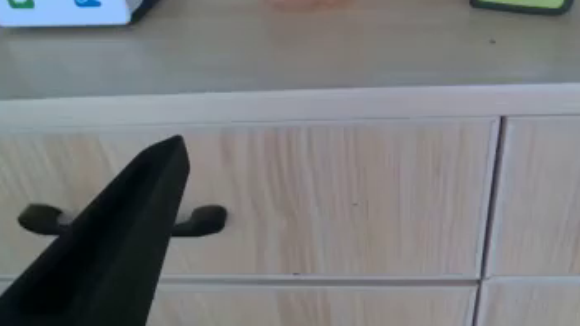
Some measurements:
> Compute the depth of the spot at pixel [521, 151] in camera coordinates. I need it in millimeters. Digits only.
312
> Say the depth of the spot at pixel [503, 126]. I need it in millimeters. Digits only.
302
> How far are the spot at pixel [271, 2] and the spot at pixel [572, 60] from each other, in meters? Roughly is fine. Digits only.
0.20
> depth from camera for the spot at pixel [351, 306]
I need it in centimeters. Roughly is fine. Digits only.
42
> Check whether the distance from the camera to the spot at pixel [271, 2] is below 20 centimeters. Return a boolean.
False
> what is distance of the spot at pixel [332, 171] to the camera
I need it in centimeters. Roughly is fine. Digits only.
34
